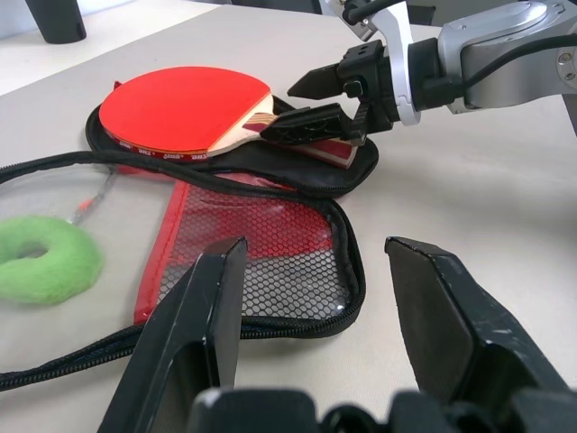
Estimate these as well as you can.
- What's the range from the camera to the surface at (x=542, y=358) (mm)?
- 61 mm
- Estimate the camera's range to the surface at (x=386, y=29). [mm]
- 230 mm
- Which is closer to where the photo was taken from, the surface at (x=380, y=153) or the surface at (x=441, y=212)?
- the surface at (x=441, y=212)
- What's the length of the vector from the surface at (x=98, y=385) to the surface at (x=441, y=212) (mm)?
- 235 mm
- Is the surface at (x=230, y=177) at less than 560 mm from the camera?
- yes
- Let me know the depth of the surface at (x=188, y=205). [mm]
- 254 mm
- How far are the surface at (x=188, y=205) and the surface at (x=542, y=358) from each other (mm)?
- 227 mm
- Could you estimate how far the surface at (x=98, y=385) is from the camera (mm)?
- 163 mm
